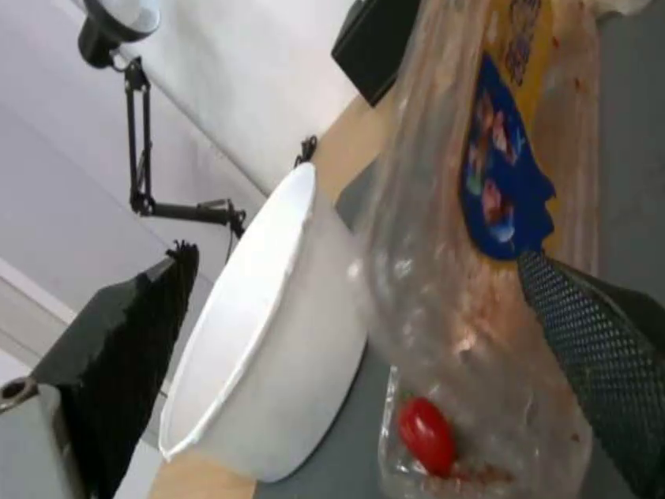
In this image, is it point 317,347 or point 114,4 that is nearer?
point 317,347

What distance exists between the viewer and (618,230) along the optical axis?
0.18 metres

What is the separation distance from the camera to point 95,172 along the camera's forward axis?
3.622ft

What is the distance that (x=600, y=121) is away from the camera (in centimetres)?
22.5

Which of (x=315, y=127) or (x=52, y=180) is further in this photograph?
(x=52, y=180)

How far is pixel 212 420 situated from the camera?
248 millimetres

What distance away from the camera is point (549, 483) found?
15.3 cm

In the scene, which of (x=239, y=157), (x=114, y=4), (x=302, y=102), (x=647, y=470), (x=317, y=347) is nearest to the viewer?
(x=647, y=470)

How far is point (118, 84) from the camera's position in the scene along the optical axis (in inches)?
34.89

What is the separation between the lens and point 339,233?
1.014 ft

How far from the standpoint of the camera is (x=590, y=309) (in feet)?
0.29

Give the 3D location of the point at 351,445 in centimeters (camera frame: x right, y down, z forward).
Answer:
(1.3, 10.3, 26.8)

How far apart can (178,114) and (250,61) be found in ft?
0.71

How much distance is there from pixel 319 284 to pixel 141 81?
0.58 meters

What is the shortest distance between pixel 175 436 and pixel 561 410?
29.2 centimetres

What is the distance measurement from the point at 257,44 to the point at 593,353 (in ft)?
2.56

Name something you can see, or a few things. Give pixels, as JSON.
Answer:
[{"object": "blue-and-yellow printed label", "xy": [505, 178]}]

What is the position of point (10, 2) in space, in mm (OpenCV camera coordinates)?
(-711, -409, 840)
